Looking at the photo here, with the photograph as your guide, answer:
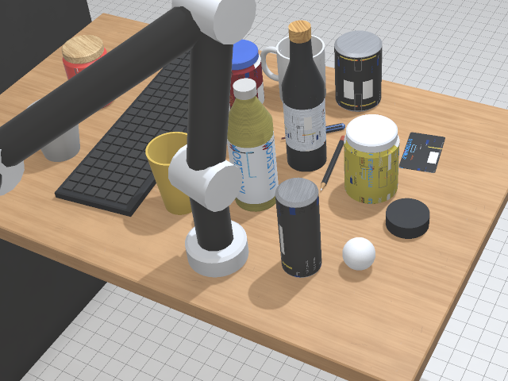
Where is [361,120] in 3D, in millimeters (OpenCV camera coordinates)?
(148, -96, 1142)

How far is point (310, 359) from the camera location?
1.007 metres

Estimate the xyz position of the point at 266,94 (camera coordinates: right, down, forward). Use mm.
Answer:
(21, -160, 1392)

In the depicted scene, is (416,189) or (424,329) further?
(416,189)

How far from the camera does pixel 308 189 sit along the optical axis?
39.79 inches

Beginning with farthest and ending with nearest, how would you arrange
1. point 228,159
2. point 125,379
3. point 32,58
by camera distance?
point 125,379 → point 32,58 → point 228,159

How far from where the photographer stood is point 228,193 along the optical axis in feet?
3.351

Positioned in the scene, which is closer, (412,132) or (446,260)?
(446,260)

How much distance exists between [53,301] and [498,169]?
106.4 centimetres

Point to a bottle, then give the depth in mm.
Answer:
(303, 103), 1154 mm

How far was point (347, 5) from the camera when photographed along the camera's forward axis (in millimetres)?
2891

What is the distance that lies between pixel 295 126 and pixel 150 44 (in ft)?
1.093

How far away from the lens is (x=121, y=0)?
10.017 feet

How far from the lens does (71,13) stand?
1.636 meters

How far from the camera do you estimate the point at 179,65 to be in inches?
57.18

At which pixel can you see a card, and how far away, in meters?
(422, 152), 1.247 meters

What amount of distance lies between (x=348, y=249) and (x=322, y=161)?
0.693ft

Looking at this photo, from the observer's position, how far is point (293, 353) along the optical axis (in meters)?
1.018

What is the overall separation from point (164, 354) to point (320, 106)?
0.878 metres
